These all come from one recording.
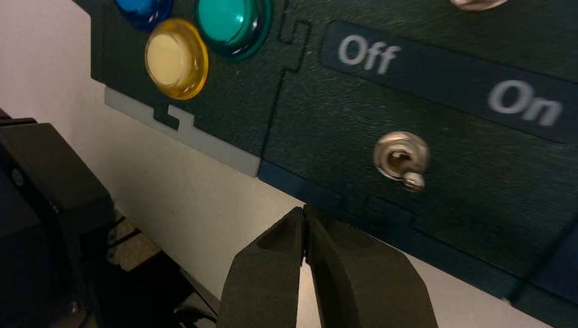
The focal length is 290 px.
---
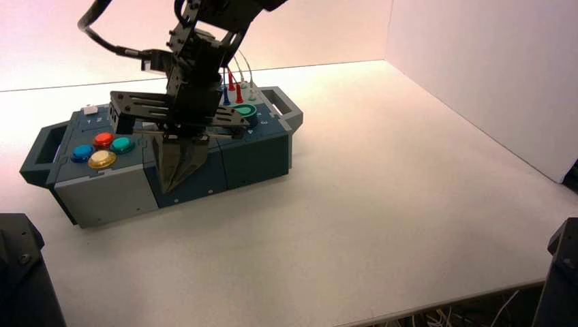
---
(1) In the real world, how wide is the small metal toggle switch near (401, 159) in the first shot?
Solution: about 0.7 in
